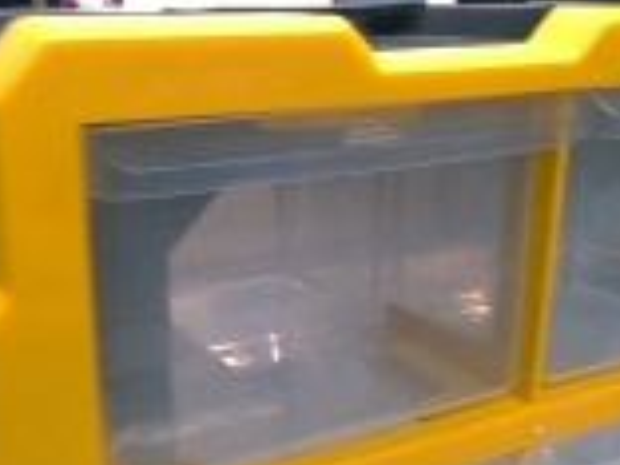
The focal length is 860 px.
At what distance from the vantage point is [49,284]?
5.70 inches

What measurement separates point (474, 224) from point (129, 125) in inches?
3.80

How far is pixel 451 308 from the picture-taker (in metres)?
0.217

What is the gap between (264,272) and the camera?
0.608ft

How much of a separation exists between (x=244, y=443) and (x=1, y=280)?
0.246 ft

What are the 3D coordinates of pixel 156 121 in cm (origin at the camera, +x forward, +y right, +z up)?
(15.4, -2.8, 2.0)

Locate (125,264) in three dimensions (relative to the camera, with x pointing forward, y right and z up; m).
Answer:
(0.166, -0.036, -0.006)

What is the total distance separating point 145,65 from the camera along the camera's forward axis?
14.6 centimetres

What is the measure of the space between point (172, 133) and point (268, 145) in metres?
0.020

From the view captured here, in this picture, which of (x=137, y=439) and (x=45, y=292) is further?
(x=137, y=439)

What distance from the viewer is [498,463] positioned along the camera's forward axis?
0.230m

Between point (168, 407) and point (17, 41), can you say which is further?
point (168, 407)

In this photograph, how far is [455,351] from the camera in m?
0.222

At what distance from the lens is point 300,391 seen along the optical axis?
19.9cm

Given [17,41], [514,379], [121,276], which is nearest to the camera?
[17,41]

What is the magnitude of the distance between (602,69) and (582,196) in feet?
0.131

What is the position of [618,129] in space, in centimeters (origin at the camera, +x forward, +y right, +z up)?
(21.5, 7.2, 2.4)

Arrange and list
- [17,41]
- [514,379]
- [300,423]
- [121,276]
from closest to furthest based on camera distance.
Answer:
[17,41]
[121,276]
[300,423]
[514,379]

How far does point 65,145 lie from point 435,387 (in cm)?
12.0

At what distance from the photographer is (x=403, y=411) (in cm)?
21.7

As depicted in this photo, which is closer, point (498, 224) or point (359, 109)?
point (359, 109)

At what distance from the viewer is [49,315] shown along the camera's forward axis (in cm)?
14.6
